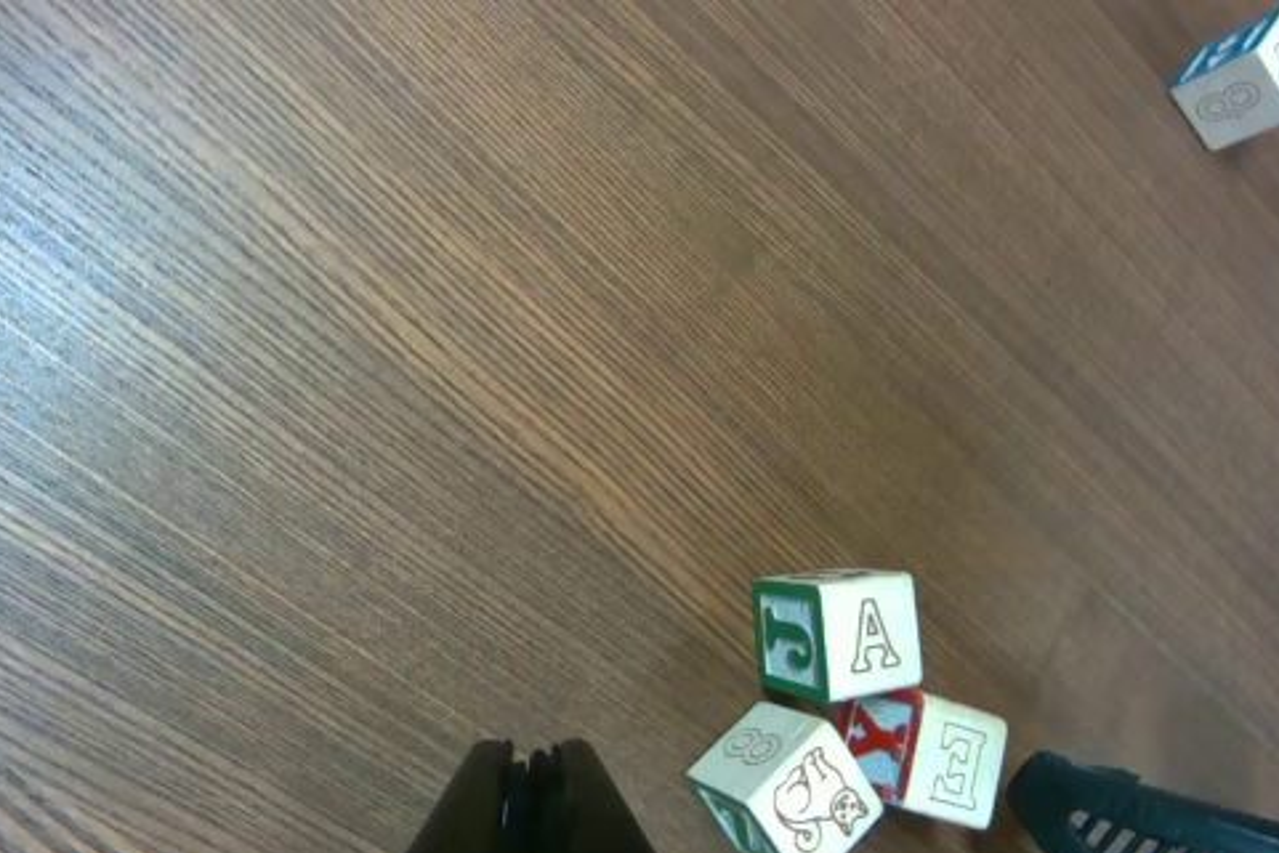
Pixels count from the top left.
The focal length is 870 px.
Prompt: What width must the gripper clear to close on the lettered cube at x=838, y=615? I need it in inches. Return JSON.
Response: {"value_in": 1.6}

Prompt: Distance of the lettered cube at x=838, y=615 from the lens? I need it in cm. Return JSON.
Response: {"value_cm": 21.5}

